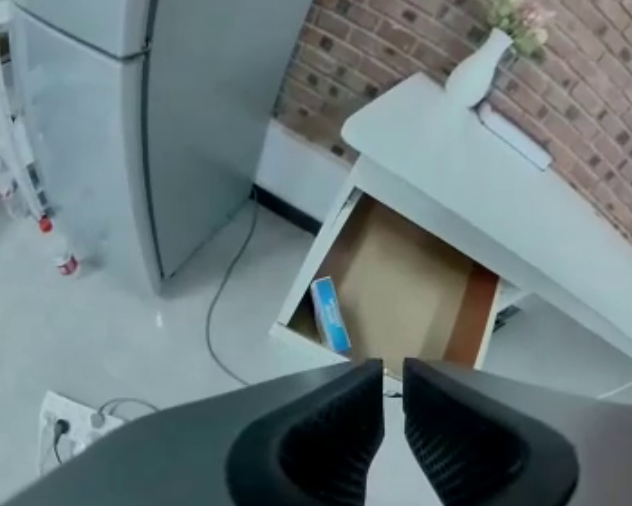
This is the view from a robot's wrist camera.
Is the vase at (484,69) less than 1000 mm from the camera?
Yep.
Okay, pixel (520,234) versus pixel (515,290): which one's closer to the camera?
Pixel (520,234).
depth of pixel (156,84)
413 mm.
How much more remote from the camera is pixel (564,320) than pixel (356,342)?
234 mm.
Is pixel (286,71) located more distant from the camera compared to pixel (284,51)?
Yep.
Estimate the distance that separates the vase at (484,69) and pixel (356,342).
701 mm.
